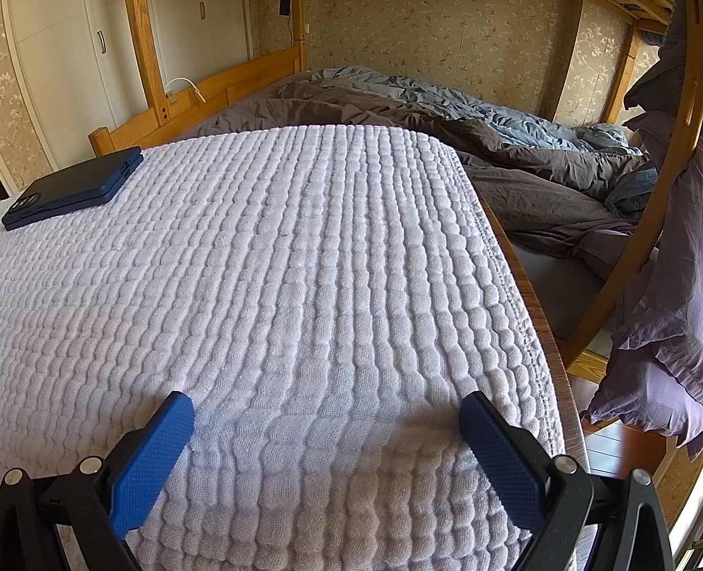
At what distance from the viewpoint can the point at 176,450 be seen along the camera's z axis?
0.269ft

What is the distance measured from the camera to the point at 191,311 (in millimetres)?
129

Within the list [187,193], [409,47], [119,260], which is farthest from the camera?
[409,47]

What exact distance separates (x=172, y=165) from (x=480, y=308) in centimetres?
23.0

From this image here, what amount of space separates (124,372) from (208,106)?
1464 mm

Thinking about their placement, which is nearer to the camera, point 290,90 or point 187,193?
point 187,193

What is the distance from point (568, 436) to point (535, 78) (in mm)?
2213

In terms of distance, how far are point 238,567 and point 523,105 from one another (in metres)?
2.319

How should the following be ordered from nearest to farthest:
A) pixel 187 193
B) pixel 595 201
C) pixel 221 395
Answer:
pixel 221 395, pixel 187 193, pixel 595 201

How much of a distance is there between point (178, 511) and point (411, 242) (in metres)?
0.156

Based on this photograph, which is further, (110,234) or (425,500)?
(110,234)

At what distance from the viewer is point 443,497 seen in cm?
8.7

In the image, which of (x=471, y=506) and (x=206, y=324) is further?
(x=206, y=324)

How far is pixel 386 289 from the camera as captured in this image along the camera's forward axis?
5.57 inches

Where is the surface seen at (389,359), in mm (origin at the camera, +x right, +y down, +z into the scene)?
(15, 28, 120)

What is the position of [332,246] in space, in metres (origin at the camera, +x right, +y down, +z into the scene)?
(-0.009, -0.019, 0.156)

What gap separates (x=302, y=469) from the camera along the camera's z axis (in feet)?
0.302

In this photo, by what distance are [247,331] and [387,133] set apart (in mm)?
196

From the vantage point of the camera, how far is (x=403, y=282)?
144mm

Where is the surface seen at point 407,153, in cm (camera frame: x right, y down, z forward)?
(4.2, -9.7, 22.1)

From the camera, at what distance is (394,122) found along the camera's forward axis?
40.80 inches

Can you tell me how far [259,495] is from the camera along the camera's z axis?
0.085 metres

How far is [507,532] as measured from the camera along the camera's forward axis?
7.7 centimetres
